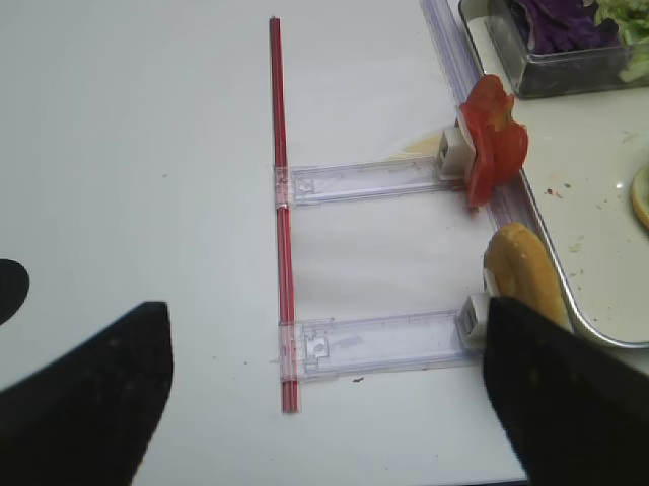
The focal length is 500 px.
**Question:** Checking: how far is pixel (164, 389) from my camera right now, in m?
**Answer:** 0.115

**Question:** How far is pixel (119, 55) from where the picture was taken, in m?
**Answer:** 0.512

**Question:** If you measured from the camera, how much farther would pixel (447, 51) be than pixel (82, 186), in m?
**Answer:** 0.064

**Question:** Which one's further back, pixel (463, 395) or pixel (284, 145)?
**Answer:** pixel (284, 145)

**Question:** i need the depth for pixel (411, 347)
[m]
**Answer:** 0.329

